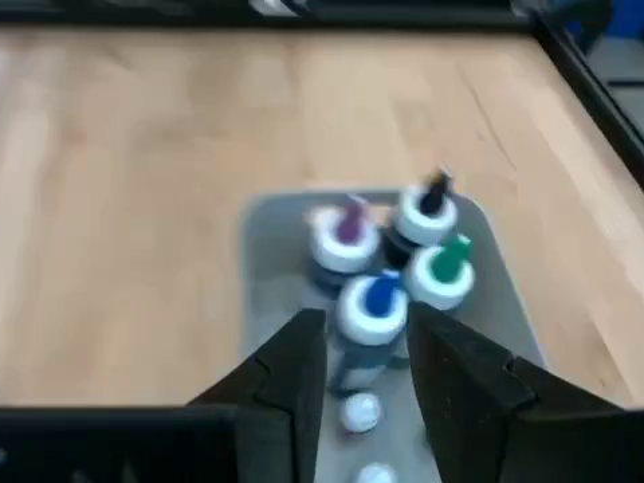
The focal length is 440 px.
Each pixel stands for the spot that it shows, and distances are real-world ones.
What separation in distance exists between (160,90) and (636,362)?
42.9cm

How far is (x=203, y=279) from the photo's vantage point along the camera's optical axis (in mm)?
288

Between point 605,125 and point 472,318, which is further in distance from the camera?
point 605,125

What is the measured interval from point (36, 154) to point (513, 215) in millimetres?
377

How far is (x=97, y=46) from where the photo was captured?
0.413 meters

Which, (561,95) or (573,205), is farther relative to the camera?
(561,95)

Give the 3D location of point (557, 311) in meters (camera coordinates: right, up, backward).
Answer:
(0.165, -0.049, -0.300)

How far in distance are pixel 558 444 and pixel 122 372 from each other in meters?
0.253

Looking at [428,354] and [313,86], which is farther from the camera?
[313,86]

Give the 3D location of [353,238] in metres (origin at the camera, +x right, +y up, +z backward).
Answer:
(0.014, 0.001, -0.193)

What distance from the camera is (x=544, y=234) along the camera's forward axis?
339mm

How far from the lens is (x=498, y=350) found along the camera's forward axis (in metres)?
0.076

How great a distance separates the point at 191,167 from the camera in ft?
1.120

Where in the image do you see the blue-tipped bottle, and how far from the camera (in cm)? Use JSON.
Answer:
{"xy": [373, 305], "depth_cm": 18.0}

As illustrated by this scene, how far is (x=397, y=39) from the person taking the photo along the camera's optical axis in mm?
470

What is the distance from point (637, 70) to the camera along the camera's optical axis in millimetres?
2045

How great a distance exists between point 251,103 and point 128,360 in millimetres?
242

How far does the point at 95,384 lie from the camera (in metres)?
0.245
